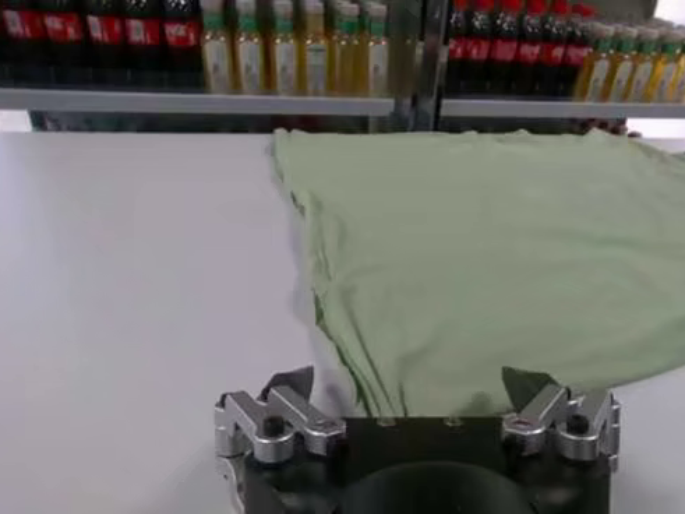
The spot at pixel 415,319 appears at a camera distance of 287mm.
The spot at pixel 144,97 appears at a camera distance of 1021mm.
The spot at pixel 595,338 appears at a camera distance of 273mm.
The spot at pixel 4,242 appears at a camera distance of 356mm.
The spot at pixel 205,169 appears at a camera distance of 491mm.
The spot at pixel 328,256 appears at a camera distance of 355mm.
